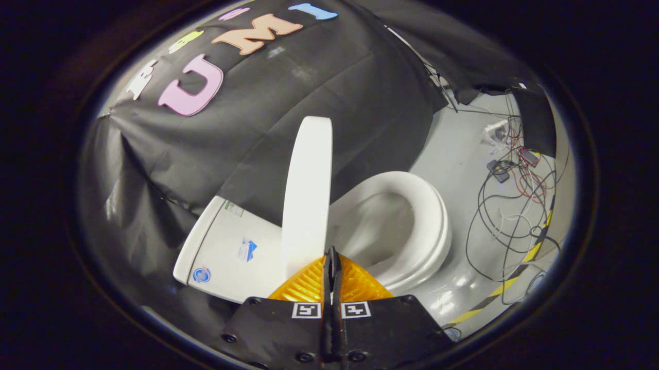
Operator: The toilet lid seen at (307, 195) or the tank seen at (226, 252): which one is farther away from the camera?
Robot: The tank.
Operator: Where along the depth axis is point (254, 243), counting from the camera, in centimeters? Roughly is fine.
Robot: 40 cm.
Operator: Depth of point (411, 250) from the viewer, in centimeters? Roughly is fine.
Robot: 24 cm.
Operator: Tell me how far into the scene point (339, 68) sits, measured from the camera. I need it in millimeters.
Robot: 503 mm.
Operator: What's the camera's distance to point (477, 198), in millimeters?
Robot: 516 mm.
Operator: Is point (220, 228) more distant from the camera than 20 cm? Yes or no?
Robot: Yes.
